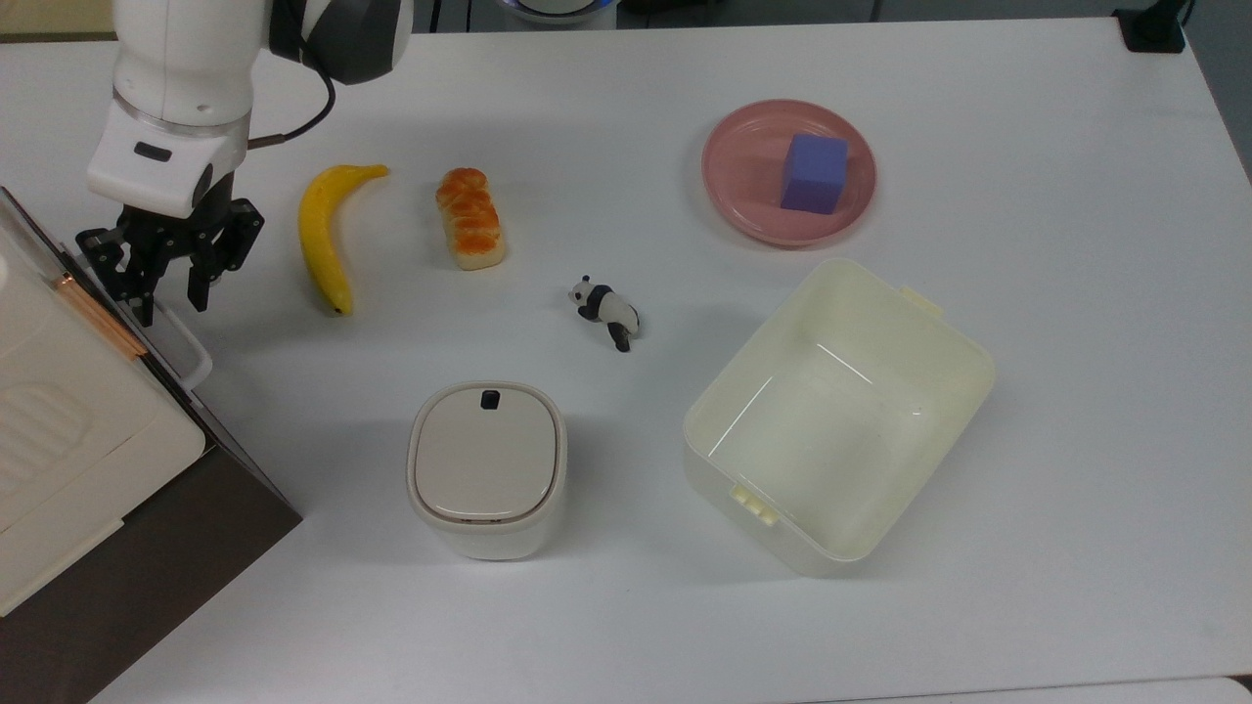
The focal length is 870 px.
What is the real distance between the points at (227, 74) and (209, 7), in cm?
4.9
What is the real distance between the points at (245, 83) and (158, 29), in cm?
7.0
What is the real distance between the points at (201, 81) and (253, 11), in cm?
5.6
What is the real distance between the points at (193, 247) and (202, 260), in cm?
1.3
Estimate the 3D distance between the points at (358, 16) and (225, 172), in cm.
14.4
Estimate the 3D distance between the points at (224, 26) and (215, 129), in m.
0.08
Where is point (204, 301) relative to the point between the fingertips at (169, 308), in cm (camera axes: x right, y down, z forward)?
2.7, -0.6, 0.7
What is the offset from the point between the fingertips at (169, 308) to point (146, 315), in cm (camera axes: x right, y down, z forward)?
-0.4, 0.7, -3.0
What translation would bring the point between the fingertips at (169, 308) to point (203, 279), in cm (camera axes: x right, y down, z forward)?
3.4, -2.4, -1.0
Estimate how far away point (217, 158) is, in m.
0.59
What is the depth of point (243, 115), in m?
0.60
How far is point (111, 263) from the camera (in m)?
0.65
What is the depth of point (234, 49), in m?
0.55
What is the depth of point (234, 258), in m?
0.74
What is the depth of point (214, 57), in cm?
54.5
